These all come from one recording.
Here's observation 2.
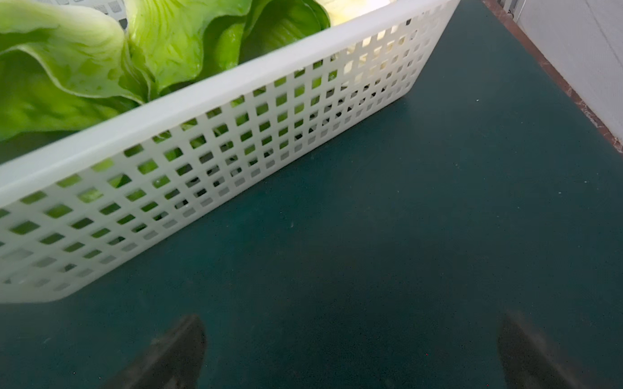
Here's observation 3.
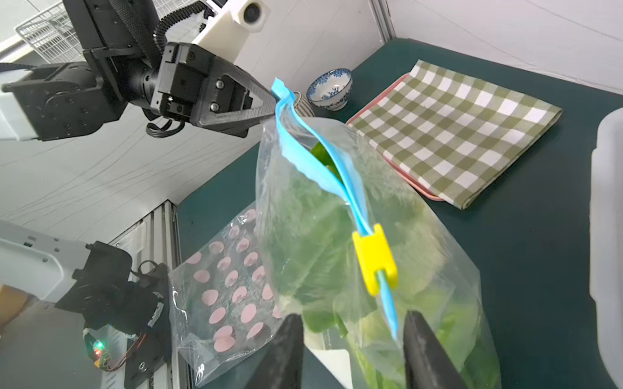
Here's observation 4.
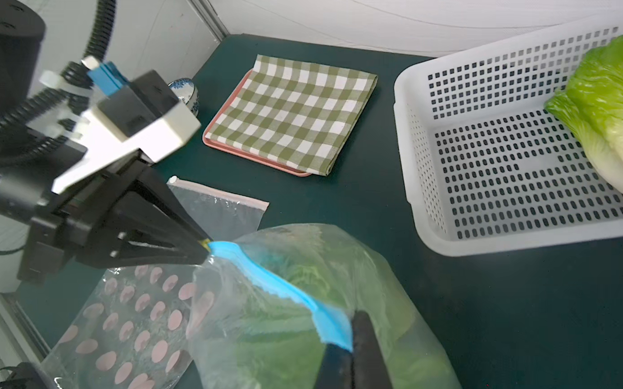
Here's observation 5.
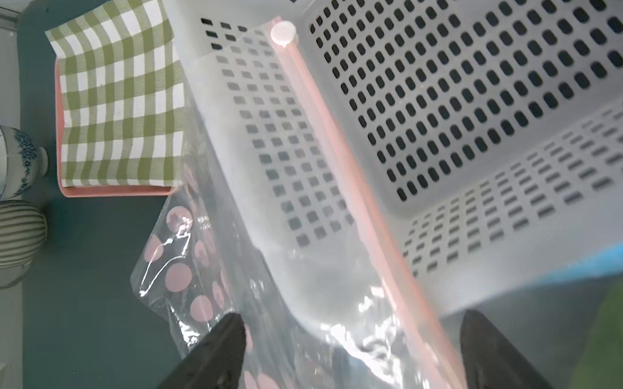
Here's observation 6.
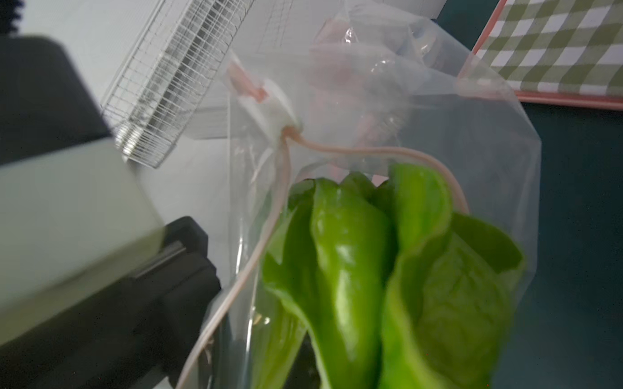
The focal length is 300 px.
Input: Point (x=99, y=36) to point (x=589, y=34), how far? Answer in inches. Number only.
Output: 27.6
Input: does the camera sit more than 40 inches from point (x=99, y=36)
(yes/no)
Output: no
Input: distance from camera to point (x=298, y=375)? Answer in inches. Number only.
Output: 2.9
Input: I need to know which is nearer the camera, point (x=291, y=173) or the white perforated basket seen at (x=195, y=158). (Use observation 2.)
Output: white perforated basket seen at (x=195, y=158)
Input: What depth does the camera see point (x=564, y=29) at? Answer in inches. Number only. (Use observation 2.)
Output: 12.7
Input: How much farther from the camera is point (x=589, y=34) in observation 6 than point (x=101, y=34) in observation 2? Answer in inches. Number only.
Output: 4.6
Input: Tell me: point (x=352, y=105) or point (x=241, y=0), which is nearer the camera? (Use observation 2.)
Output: point (x=241, y=0)
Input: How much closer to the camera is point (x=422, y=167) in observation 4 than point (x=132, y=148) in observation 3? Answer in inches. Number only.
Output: 13.7
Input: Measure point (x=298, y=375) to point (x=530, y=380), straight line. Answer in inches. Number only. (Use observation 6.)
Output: 10.7
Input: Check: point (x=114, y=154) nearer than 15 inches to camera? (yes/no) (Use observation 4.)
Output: yes
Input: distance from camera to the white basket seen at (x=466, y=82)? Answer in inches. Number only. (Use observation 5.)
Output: 7.6
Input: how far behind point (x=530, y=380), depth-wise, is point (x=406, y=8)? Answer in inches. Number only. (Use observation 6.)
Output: 14.3
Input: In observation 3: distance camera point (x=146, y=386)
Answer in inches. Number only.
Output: 19.7
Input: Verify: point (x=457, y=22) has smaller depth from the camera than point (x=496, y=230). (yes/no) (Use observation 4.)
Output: no
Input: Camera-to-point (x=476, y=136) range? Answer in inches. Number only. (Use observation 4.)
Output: 17.4
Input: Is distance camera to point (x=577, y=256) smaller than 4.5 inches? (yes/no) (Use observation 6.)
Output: no
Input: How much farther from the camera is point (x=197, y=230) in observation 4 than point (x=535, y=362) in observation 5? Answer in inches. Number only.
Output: 3.2
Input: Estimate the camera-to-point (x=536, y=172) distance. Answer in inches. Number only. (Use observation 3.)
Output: 15.6
